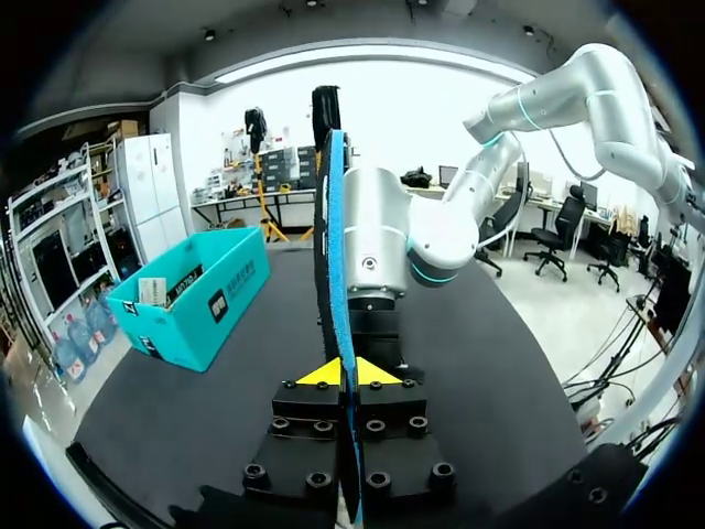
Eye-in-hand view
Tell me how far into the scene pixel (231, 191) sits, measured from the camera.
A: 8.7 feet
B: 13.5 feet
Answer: A: 8.7 feet
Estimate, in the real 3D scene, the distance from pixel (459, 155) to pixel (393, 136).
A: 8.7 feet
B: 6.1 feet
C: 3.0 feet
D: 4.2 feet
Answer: C: 3.0 feet
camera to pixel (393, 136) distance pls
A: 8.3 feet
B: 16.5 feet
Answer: A: 8.3 feet
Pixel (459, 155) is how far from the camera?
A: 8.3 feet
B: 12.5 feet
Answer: A: 8.3 feet
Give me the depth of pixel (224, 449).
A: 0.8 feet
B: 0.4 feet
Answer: A: 0.8 feet
